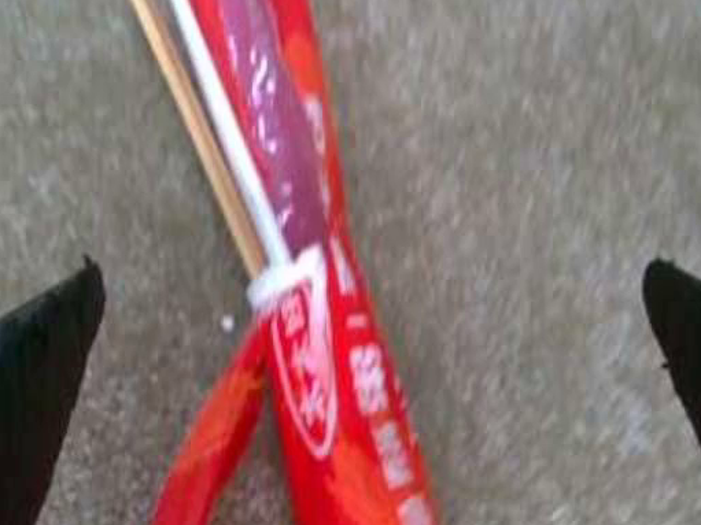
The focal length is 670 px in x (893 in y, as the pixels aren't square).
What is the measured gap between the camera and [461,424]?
0.716 ft

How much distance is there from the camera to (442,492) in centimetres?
20.9

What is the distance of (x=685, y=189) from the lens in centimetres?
27.9

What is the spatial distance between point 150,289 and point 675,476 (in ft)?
0.616

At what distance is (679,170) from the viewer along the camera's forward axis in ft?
0.924

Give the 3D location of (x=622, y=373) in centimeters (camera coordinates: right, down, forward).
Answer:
(9.8, 3.0, 24.4)

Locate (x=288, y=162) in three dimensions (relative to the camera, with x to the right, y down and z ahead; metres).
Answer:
(-0.019, -0.022, 0.198)

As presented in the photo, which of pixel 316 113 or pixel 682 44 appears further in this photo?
pixel 682 44

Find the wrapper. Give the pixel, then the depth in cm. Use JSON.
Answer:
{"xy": [309, 346], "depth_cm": 18.5}

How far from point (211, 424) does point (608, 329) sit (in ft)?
0.487

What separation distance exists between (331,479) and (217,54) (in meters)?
0.104

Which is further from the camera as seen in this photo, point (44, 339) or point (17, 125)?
point (17, 125)

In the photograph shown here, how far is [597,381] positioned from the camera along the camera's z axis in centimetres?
24.0

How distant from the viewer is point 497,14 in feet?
0.890

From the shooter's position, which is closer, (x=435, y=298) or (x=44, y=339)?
(x=44, y=339)

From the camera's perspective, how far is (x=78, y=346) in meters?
0.112

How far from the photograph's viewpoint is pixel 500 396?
0.225m

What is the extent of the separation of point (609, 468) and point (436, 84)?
12.0 cm
